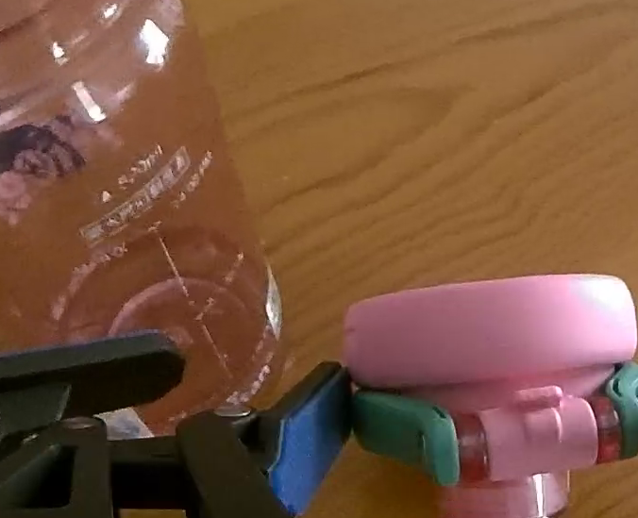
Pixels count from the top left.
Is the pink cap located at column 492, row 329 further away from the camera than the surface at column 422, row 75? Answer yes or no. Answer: No.
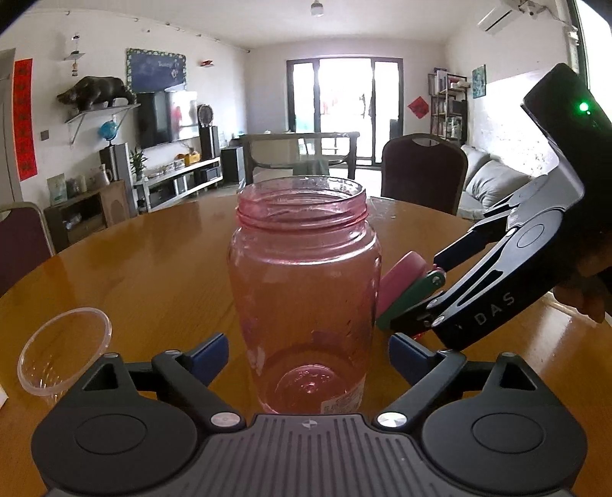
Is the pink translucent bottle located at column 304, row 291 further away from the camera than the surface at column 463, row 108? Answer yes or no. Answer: No.
